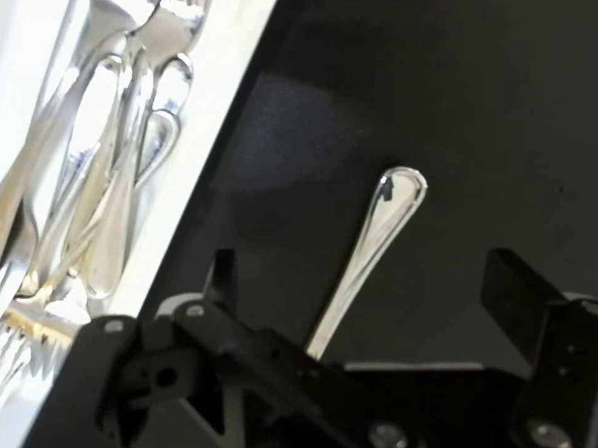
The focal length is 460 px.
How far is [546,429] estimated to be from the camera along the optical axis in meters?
0.071

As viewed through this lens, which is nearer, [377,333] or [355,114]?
[355,114]

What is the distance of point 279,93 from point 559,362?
152 mm

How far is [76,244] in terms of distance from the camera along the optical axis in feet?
0.680

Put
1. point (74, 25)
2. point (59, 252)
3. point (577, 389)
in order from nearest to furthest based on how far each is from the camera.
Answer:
point (577, 389) → point (74, 25) → point (59, 252)

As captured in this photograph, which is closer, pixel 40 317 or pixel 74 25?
pixel 74 25

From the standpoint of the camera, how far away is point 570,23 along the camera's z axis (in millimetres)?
202

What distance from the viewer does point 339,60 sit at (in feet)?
0.654

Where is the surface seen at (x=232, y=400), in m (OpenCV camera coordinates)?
(-0.014, 0.037, 0.096)

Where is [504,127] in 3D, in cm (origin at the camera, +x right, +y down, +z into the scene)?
(9.4, -4.4, 21.5)

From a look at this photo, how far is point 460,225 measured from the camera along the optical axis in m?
0.229

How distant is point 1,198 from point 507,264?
20.5 centimetres

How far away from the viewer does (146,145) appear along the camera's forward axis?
19.8 centimetres

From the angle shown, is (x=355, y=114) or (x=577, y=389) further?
(x=355, y=114)

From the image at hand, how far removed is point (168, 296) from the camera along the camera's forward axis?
23.0 cm

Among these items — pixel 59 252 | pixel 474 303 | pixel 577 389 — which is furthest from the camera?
pixel 474 303

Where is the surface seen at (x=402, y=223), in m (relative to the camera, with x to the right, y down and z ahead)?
(0.050, 0.000, 0.226)

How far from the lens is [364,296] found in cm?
23.8

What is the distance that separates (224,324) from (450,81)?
0.511ft

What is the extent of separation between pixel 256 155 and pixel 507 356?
0.177m

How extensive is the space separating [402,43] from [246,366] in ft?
0.534

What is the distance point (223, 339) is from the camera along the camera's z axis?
0.099 m
